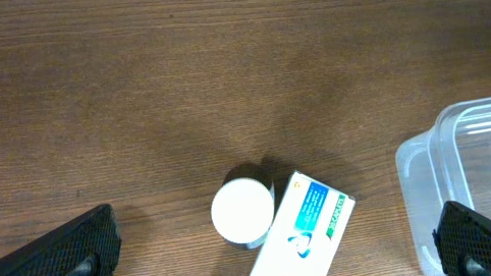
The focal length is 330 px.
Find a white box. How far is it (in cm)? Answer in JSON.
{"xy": [306, 231], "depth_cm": 23.2}
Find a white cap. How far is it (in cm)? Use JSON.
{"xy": [242, 202], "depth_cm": 15.7}
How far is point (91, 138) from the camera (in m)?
0.272
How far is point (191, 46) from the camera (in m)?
0.298
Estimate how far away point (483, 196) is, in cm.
27.5
